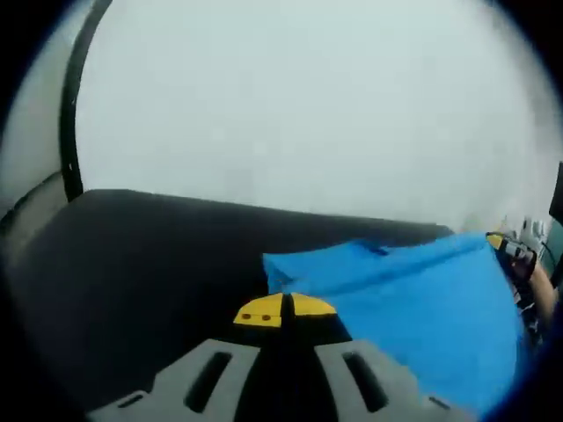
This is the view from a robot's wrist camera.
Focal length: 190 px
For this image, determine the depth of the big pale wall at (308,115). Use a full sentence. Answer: The range from the camera to the big pale wall at (308,115) is 311 millimeters.
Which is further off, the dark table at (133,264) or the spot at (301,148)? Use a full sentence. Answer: Ranking the dark table at (133,264) and the spot at (301,148) by depth, the farther comes out as the spot at (301,148).
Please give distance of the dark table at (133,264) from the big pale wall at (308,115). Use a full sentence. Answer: The big pale wall at (308,115) lies at a distance from the dark table at (133,264) of about 372 millimeters.
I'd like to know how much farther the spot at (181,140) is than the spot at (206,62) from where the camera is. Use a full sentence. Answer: Behind the spot at (206,62), at a greater camera distance, sits the spot at (181,140), by 68 millimeters.
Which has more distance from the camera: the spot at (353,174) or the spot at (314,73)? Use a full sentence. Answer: Comparing how far the spot at (314,73) and the spot at (353,174) are from the camera, the farther is the spot at (353,174).
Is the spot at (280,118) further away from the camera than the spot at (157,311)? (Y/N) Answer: Y
